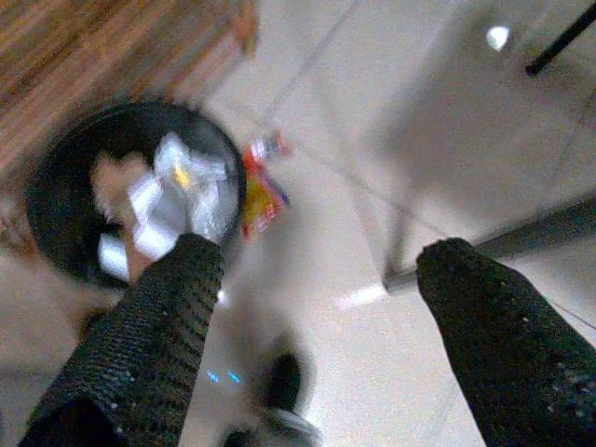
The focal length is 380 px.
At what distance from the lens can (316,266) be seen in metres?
0.694

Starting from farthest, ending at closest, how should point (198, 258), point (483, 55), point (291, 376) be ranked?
point (483, 55)
point (291, 376)
point (198, 258)

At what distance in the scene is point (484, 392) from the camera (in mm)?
74

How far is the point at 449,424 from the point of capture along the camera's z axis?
0.649 m

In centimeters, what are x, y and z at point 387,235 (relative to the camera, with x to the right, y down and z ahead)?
(17.1, 3.0, 71.0)

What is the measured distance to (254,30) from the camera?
731mm

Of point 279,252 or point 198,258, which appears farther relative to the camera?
point 279,252

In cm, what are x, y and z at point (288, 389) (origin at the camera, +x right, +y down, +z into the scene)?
(-1.5, 28.7, 63.2)

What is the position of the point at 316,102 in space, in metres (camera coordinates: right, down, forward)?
(0.038, -0.233, 0.753)

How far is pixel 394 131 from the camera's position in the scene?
2.466ft

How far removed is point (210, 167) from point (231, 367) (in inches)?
14.20

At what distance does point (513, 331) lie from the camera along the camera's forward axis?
6.6 cm

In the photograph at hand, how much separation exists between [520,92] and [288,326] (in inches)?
28.37

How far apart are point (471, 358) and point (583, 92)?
103.4 centimetres

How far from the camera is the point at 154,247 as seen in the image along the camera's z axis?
1.481 ft

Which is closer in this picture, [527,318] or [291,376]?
[527,318]

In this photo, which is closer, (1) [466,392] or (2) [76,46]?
(1) [466,392]

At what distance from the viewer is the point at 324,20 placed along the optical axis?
788mm

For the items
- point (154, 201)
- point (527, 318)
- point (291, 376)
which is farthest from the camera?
point (291, 376)

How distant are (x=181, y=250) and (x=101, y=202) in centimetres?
45.9

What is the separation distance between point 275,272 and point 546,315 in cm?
63.3

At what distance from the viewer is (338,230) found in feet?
2.322
